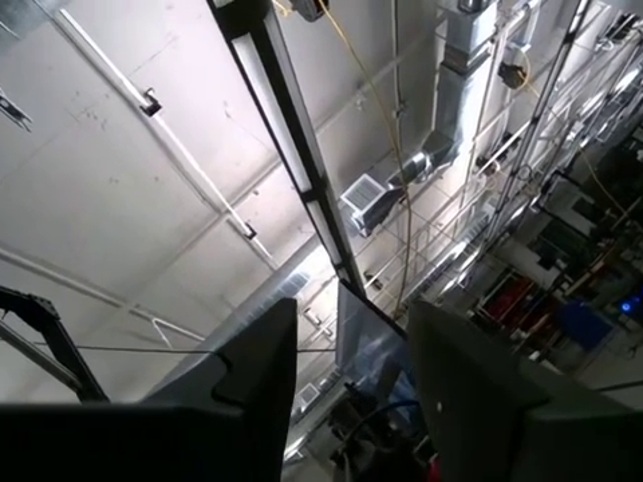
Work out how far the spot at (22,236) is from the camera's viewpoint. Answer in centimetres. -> 241.0 centimetres
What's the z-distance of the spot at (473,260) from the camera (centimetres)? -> 615.4 centimetres
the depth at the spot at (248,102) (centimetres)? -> 288.6 centimetres
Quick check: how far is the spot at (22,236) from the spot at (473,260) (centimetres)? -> 535.4 centimetres
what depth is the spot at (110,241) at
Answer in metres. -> 2.845 metres
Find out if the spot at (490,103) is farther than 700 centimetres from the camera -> no
